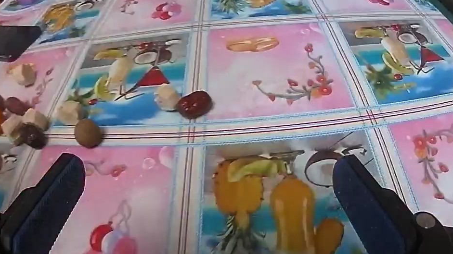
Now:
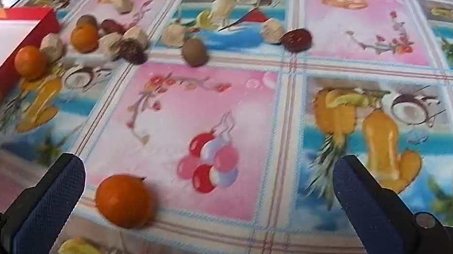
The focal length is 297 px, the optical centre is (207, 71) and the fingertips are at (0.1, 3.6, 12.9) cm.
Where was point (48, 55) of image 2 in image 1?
out of view
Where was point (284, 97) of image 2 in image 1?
[181, 176]
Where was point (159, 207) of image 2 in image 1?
out of view
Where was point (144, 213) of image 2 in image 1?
out of view
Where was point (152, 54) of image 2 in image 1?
[52, 136]
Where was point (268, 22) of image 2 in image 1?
[161, 88]
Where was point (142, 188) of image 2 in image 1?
out of view
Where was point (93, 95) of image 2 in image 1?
[3, 186]
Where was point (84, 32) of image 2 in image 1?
out of view
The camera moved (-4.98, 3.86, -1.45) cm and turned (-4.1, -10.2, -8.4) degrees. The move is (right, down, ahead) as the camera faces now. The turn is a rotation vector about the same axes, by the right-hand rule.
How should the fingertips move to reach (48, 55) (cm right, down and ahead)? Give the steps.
Same point in image 1: out of view, so can't triangulate
Depth by eye: about 28.9 cm
Right of the camera: about -17.2 cm
Down from the camera: about -1.7 cm
Offset = (right, down, depth) - fingertips = (-17.2, -1.7, 28.9) - (0.1, 3.6, 12.9) = (-17.3, -5.3, 16.0) cm
Between the fingers? no
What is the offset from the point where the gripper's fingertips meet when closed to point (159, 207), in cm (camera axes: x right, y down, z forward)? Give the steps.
Same point in image 1: out of view, so can't triangulate
Depth by eye: about 16.5 cm
Right of the camera: about -2.9 cm
Down from the camera: about 8.3 cm
Offset = (right, down, depth) - fingertips = (-2.9, 8.3, 16.5) - (0.1, 3.6, 12.9) = (-3.0, 4.7, 3.6) cm
Between the fingers? no
